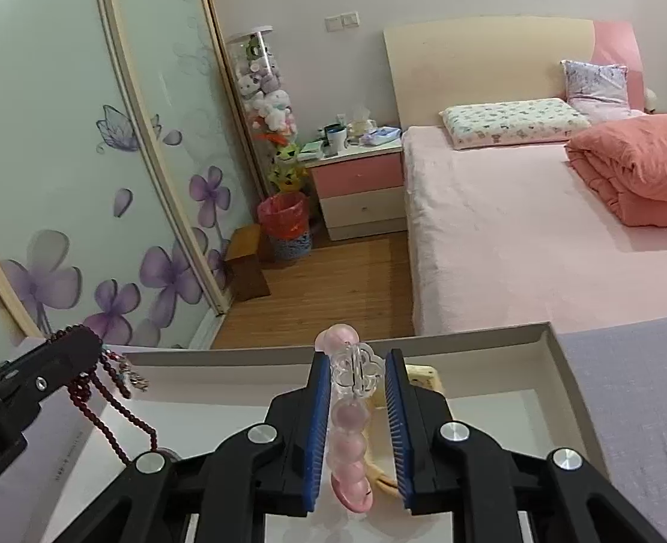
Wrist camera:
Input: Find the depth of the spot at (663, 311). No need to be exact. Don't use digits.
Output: Five hundred thirty millimetres.
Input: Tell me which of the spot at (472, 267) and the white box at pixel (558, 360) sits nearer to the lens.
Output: The white box at pixel (558, 360).
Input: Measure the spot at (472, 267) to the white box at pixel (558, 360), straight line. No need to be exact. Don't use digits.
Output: Six hundred sixty-eight millimetres.
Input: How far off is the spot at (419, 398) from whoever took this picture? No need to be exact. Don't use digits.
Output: Eighty-eight millimetres.
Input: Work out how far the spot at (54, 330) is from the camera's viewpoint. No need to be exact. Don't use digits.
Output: Eight hundred three millimetres.
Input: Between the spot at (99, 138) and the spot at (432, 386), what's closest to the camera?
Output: The spot at (432, 386).
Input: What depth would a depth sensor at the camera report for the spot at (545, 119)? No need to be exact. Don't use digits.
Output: One thousand three hundred twenty-three millimetres.
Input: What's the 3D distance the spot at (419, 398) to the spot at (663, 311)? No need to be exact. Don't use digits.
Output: Seven hundred eighty-seven millimetres.
